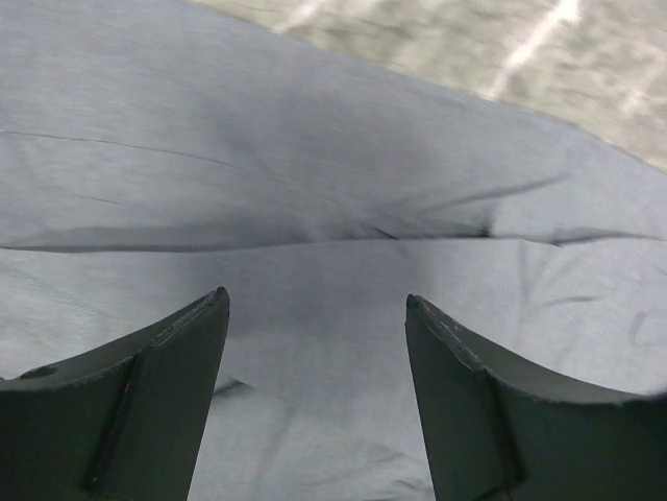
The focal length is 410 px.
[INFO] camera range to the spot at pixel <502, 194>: 216 mm
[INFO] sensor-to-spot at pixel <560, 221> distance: 229 mm
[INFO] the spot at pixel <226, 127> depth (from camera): 172 mm
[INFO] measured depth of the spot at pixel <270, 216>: 189 mm
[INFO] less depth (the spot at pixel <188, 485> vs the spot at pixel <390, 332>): the spot at pixel <188, 485>
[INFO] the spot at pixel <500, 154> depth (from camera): 208 mm
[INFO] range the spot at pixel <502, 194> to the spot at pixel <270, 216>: 123 mm
